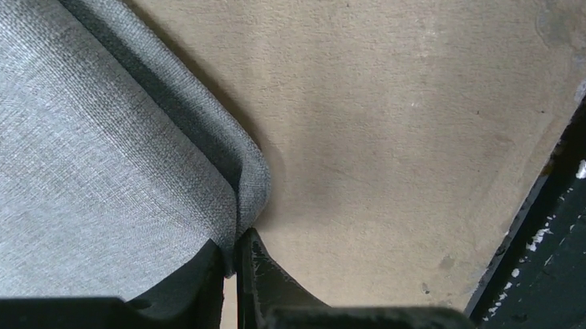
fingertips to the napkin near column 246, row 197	1.9 cm
